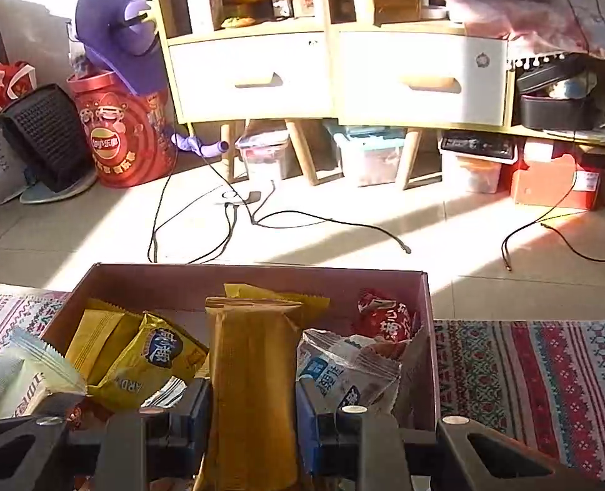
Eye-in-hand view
Q: Please determine whether the surface at <519, 147> is closer to the camera than the patterned woven cloth located at <599, 396>. True or false?
A: False.
Q: Can you tell me whether the surface at <370, 193> or the long gold foil snack bar located at <252, 396> is closer to the camera?
A: The long gold foil snack bar located at <252, 396>.
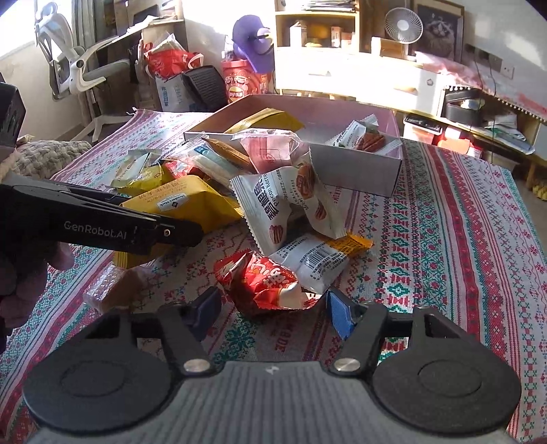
Q: Please determine whether the white barcode packet located at <315, 262> is closer to the camera than the crumpled red packet located at <263, 282>. True or false?
A: False.
Q: Can you tell me whether the surface at <484, 288> or the patterned cloth located at <462, 239> is closer to the camera?
A: The surface at <484, 288>.
